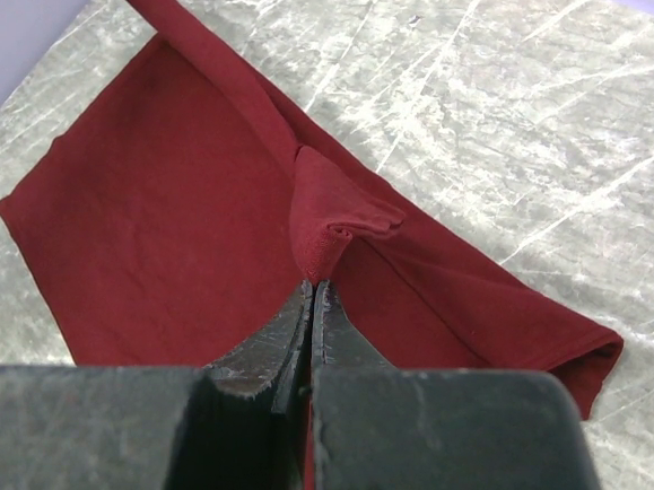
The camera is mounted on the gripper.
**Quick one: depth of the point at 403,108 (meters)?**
0.409 meters

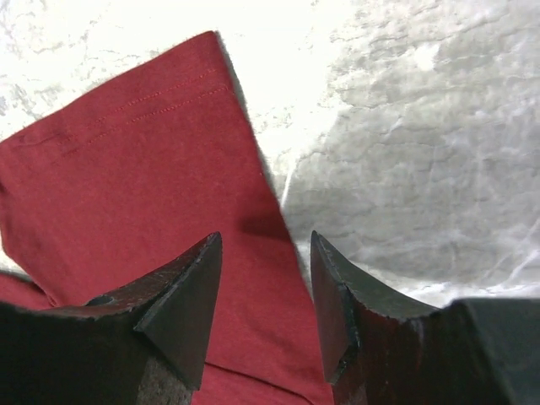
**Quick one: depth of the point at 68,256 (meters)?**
0.207 meters

